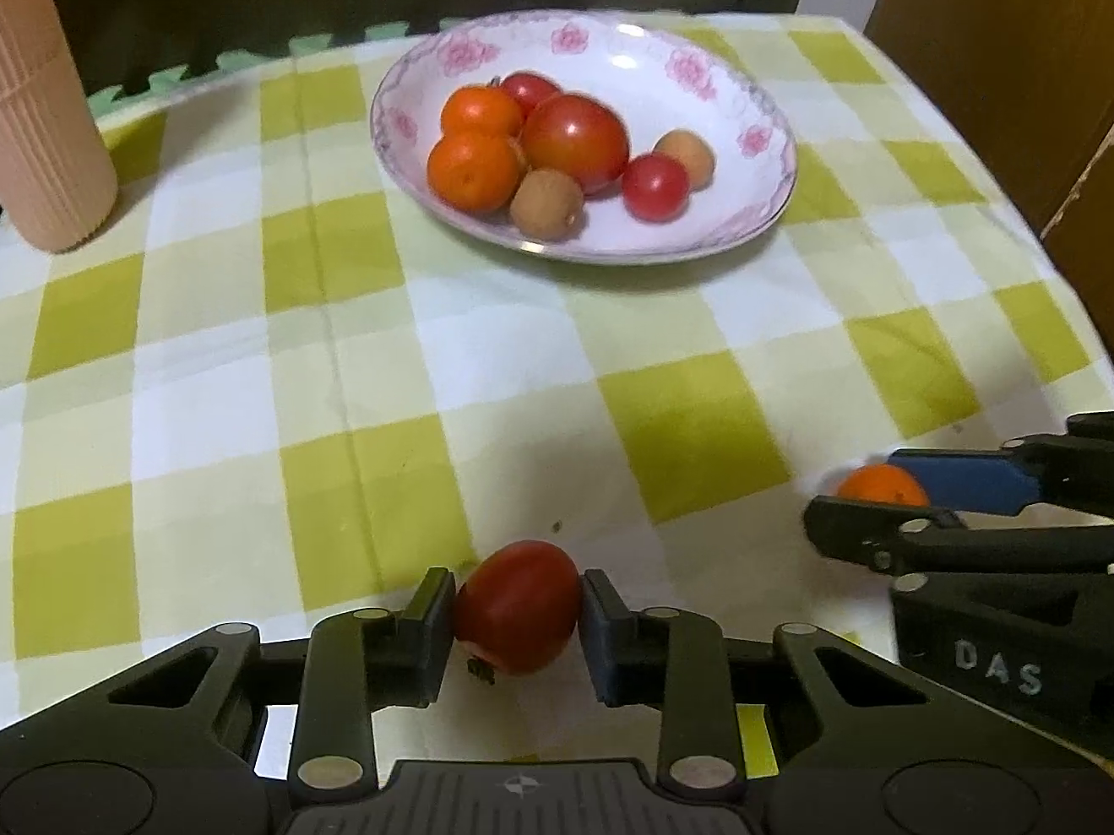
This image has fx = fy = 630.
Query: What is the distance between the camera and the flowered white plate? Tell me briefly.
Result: Roughly 26.2 centimetres.
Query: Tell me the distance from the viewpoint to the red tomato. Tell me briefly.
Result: I'd estimate 13.9 centimetres.
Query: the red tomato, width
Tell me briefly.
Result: Probably around 2.8 centimetres.
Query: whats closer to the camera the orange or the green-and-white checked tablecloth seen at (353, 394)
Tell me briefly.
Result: The orange is the nearer one.
